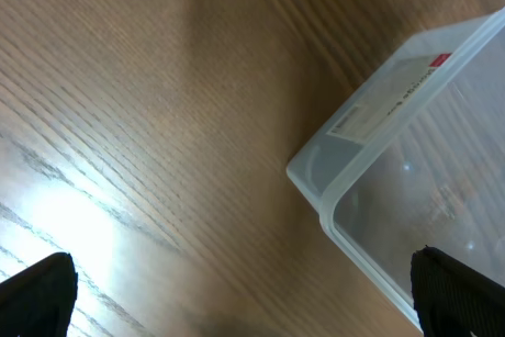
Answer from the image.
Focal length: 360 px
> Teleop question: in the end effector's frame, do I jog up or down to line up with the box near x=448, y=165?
down
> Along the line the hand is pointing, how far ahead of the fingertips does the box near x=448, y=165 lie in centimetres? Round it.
22 cm
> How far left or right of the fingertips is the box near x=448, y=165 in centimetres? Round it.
right: 18 cm
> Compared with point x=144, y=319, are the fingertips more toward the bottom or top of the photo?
top
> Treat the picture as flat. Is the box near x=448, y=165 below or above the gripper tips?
above
